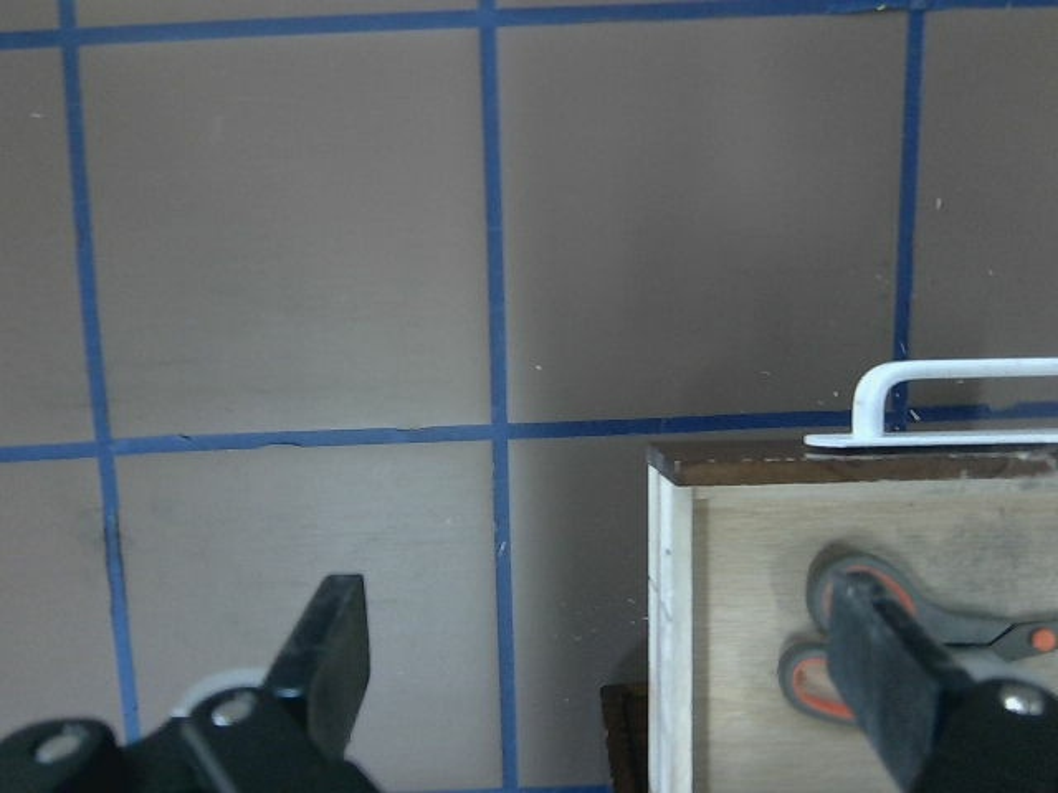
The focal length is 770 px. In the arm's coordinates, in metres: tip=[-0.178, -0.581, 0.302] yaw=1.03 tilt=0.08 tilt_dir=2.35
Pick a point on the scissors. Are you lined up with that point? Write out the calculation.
Scissors: at (1012, 640)
Spot straight below the gripper: (562, 395)
Offset right in the image ≈ 0.201 m
Offset up in the image ≈ -0.102 m
Image right, in the arm's axes = (cos(yaw), sin(yaw)) = (cos(1.03), sin(1.03)) = (0.515, 0.857)
Image up, in the arm's axes = (-sin(yaw), cos(yaw)) = (-0.857, 0.515)
Move = offset right × image right + offset up × image up = 0.201 × (0.515, 0.857) + (-0.102) × (-0.857, 0.515) = (0.191, 0.120) m
Goal = tip + move = (-0.178, -0.581) + (0.191, 0.120) = (0.013, -0.461) m
Length of the move = √(0.191² + 0.120²) = 0.226 m
Lined up (within 0.02 m)? 0.226 ≥ 0.02, so no
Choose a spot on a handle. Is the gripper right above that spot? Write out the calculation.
Handle: at (872, 389)
Spot straight below the gripper: (562, 395)
Offset right in the image ≈ 0.123 m
Offset up in the image ≈ 0.018 m
Image right, in the arm's axes = (cos(yaw), sin(yaw)) = (cos(1.03), sin(1.03)) = (0.515, 0.857)
Image up, in the arm's axes = (-sin(yaw), cos(yaw)) = (-0.857, 0.515)
Move = offset right × image right + offset up × image up = 0.123 × (0.515, 0.857) + 0.018 × (-0.857, 0.515) = (0.048, 0.115) m
Goal = tip + move = (-0.178, -0.581) + (0.048, 0.115) = (-0.130, -0.466) m
Length of the move = √(0.048² + 0.115²) = 0.125 m
Lined up (within 0.02 m)? 0.125 ≥ 0.02, so no
